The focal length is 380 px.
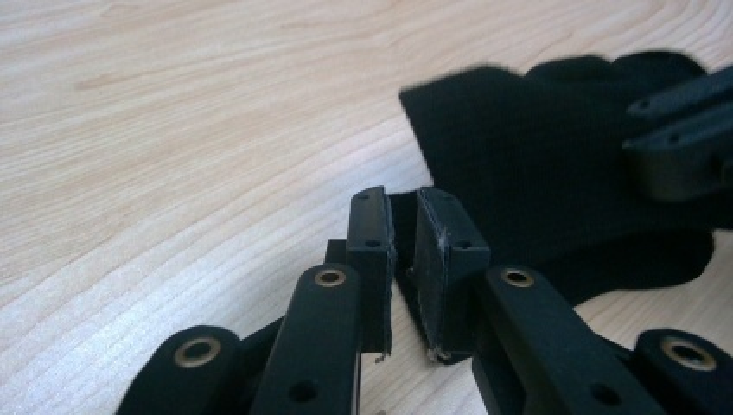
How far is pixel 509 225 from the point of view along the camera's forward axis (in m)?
0.107

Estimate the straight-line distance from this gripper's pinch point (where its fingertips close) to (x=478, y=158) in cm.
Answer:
3.2

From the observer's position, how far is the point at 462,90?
0.119 m

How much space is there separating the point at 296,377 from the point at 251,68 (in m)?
0.200

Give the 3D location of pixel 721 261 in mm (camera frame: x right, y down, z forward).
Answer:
(170, 26, 177)

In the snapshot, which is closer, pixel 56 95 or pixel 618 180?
pixel 618 180

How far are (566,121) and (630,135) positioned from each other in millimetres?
21

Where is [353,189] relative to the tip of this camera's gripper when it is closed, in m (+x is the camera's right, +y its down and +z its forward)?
(-0.016, -0.015, 0.064)

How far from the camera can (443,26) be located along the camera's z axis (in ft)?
0.849

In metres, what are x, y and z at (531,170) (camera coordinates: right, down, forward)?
(0.053, -0.012, 0.119)

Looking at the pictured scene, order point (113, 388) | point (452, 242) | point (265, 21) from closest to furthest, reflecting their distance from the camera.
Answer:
point (452, 242) < point (113, 388) < point (265, 21)

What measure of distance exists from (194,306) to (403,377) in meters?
0.081

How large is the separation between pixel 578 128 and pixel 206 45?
199 mm

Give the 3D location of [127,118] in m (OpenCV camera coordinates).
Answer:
(-0.115, -0.043, 0.180)

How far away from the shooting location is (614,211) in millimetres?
120

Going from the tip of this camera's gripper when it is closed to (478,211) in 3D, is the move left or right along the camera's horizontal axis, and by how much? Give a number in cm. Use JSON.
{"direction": "right", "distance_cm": 2.1}

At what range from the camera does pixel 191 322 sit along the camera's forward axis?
0.442 ft

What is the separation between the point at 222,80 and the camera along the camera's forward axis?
0.666 ft

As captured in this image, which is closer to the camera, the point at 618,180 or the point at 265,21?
the point at 618,180

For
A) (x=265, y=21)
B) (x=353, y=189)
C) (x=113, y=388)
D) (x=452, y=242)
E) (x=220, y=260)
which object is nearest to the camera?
(x=452, y=242)

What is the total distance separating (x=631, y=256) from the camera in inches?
6.45

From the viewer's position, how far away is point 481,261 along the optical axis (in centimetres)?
6.9

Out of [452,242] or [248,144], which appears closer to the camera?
[452,242]

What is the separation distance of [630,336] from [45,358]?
0.721 feet

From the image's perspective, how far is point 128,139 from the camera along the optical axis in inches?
6.85

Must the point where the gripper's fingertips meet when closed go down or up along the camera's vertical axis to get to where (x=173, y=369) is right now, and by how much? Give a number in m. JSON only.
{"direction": "down", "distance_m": 0.016}
